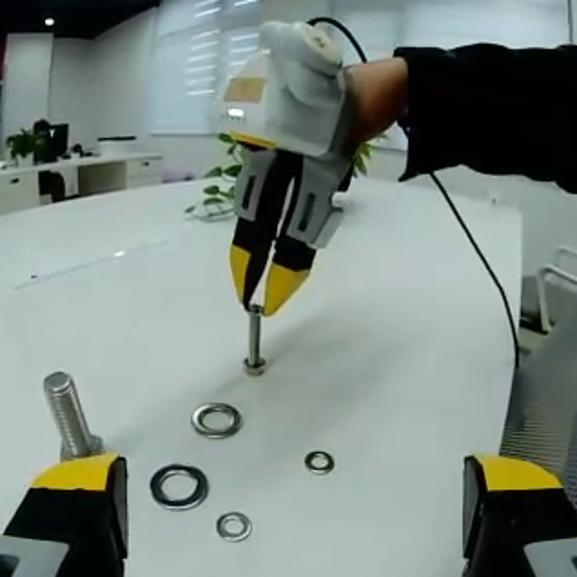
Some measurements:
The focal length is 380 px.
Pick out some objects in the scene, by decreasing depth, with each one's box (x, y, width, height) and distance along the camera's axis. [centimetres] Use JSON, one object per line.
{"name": "silver metal washer", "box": [305, 450, 29, 25], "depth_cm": 23.5}
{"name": "silver metal washer", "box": [216, 512, 36, 31], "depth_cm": 18.4}

